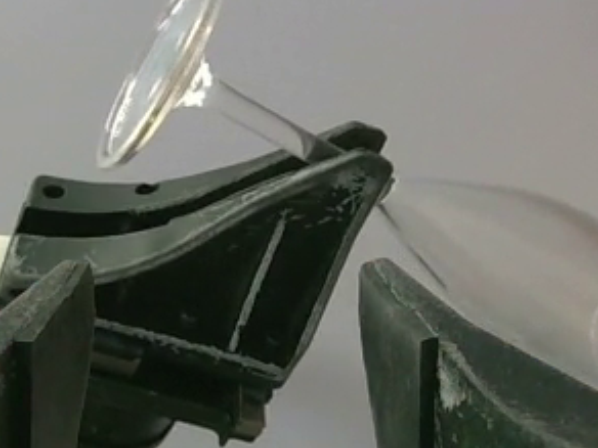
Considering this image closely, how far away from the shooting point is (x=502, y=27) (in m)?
0.645

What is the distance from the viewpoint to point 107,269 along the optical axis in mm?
241

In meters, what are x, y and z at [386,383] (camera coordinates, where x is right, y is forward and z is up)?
(0.013, 0.126, -0.024)

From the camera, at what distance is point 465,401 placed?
86 millimetres

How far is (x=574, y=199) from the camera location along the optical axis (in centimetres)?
71.2

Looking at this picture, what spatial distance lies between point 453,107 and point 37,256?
49.0 cm

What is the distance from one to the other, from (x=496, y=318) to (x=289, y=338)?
0.230ft

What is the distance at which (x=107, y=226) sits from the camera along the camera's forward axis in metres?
0.263

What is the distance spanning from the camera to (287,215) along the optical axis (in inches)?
9.80

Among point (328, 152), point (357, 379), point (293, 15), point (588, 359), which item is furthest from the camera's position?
point (357, 379)

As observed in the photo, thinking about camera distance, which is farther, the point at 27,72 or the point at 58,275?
the point at 27,72

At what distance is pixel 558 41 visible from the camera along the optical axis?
650 mm

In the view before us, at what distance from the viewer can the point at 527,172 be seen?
700 mm

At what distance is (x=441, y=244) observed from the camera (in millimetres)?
267

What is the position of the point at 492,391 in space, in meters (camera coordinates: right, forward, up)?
(0.020, 0.087, -0.018)

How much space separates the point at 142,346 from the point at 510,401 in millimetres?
182

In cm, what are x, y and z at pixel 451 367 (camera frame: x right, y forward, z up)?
(1.8, 9.6, -1.7)

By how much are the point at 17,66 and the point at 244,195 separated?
0.475 m

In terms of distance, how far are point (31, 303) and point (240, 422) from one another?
15.5cm

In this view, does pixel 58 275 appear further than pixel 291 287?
No

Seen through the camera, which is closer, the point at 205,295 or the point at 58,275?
the point at 58,275

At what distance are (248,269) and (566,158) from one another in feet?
1.666

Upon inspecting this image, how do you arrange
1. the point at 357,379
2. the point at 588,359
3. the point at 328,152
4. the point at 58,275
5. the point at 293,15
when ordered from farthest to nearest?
the point at 357,379
the point at 293,15
the point at 588,359
the point at 328,152
the point at 58,275
